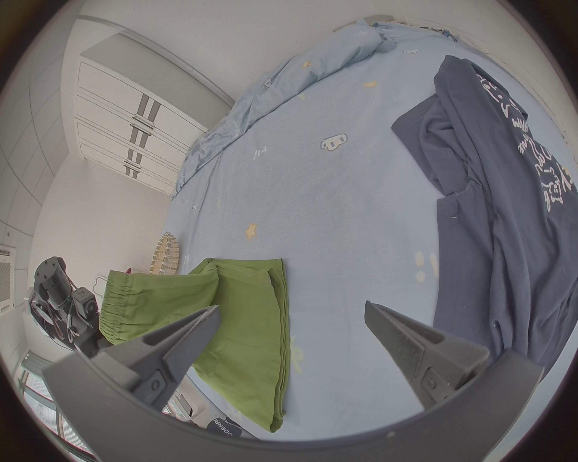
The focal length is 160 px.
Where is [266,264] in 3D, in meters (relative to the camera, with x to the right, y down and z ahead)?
(-0.037, 0.055, 0.257)

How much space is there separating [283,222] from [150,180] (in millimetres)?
2482

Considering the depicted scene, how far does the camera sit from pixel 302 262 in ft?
0.740

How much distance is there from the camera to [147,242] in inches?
80.21

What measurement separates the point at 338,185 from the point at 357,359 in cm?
23.6

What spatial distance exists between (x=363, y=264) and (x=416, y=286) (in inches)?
2.54

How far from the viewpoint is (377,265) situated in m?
0.164

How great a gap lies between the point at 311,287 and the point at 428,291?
141mm

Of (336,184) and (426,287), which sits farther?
(336,184)

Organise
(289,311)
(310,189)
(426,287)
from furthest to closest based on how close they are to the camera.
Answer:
(310,189), (289,311), (426,287)

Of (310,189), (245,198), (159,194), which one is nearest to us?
(310,189)

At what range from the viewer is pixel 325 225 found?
22.3 cm

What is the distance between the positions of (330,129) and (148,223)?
2.878 meters

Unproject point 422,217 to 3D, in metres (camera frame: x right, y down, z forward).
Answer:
(0.155, -0.017, 0.146)

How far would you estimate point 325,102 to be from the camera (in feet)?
1.041

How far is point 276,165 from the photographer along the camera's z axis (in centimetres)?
34.3

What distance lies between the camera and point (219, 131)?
62.9cm

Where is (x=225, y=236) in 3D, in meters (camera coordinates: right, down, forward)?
(-0.159, 0.013, 0.378)

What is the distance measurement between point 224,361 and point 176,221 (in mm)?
822

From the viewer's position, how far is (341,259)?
0.193 meters

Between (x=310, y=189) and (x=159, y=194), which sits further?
(x=159, y=194)

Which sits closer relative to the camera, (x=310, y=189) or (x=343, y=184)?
(x=343, y=184)

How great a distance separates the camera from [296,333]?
19.3cm
